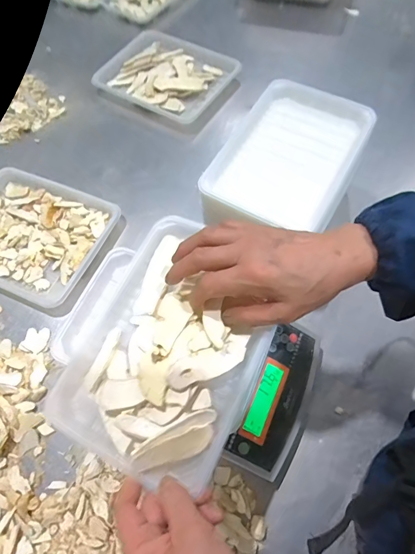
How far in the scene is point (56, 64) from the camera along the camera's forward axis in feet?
2.71

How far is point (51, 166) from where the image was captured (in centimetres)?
70.0

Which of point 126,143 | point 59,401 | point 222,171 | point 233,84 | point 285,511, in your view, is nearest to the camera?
point 59,401

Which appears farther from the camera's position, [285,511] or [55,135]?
[55,135]

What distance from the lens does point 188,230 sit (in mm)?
400

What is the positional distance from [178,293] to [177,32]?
2.683 feet

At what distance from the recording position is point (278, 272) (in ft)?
0.95

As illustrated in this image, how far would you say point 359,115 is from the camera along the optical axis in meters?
0.53

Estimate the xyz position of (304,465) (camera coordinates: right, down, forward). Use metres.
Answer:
(0.120, 0.234, 0.460)

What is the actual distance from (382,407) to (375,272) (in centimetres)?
27.7

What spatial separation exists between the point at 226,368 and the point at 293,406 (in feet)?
0.59

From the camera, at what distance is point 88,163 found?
26.95 inches

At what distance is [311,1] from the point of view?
84.9 centimetres

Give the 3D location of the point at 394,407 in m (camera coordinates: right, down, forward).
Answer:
(0.244, 0.170, 0.484)

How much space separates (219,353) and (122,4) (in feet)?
2.99

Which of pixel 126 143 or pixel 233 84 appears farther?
pixel 233 84

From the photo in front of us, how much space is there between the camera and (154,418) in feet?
1.05

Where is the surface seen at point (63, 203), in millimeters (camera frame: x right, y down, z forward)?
(-247, -126, 636)

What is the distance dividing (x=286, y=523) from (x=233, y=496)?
0.222 ft

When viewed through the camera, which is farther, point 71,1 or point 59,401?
point 71,1

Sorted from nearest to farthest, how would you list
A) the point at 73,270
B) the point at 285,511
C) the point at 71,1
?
the point at 285,511 < the point at 73,270 < the point at 71,1

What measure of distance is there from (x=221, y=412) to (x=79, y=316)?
22.5 cm

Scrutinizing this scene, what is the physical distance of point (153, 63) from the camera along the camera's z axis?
0.77 meters
